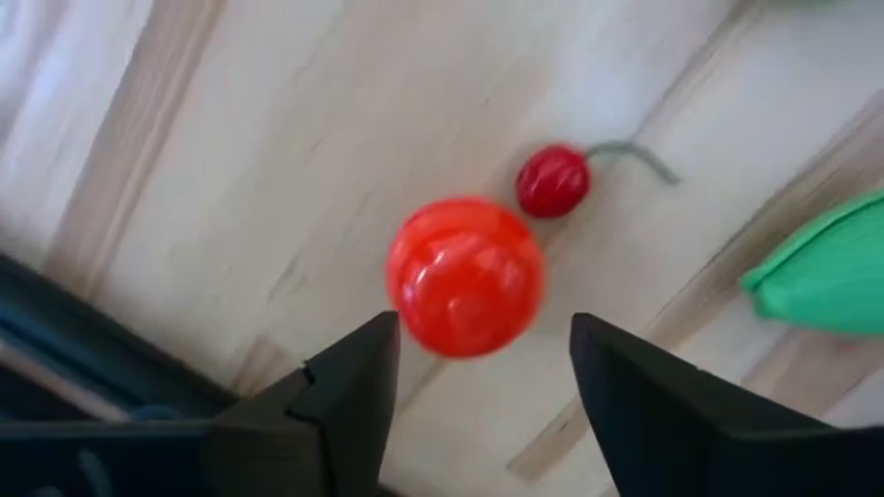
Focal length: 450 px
**Question:** does the gripper need to shift left to line up with the green pod
**Answer:** no

**Question:** How big is the sideways gap from the hand to the red cherry at 554,180, and which way?
**Answer:** right: 1.0 inches

**Question:** in the cam frame, jaws up or down toward the red cherry at 554,180
**Answer:** up

**Question:** Determine the lateral and vertical displacement of the end effector required to align it with the red tomato at 464,262 in the tool frame.
**Answer:** left: 0.2 inches / up: 0.2 inches

**Question:** What's the along-axis gap between the gripper tips and the green pod?
**Answer:** 1.5 inches

**Question:** Ignoring left-right and up-down, how far ahead of the fingers along the approach axis is the red tomato at 464,262?
**Answer:** 1.3 inches

**Question:** how much further does the gripper need to advance to be level with the red cherry at 554,180
**Answer:** 2.2 inches

